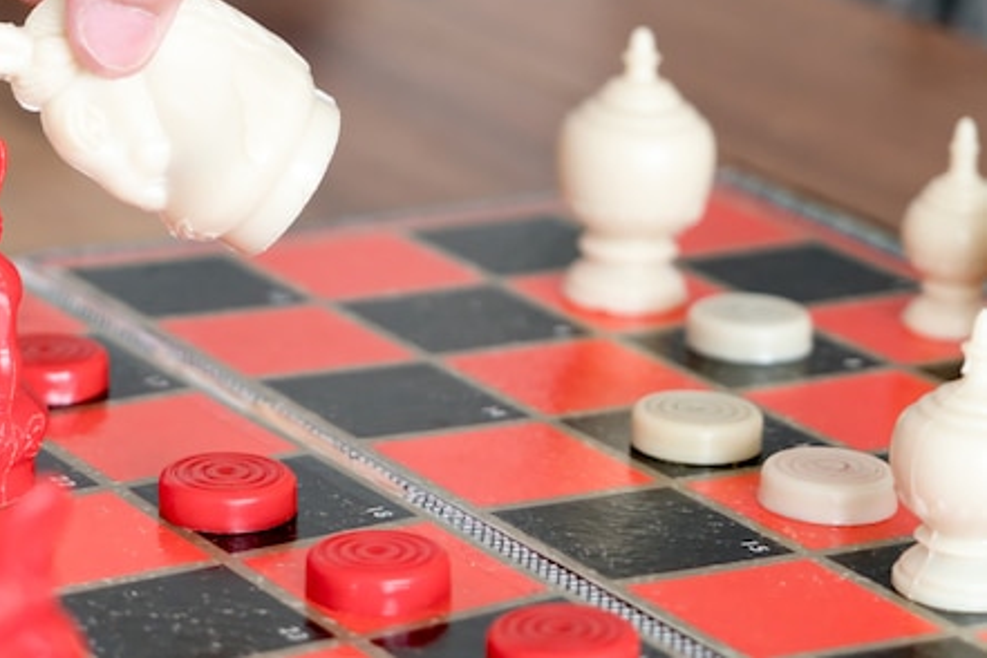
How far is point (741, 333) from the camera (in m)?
0.73
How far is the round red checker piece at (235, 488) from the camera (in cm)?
64.3
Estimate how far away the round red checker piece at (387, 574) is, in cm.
61.3
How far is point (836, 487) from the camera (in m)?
0.66
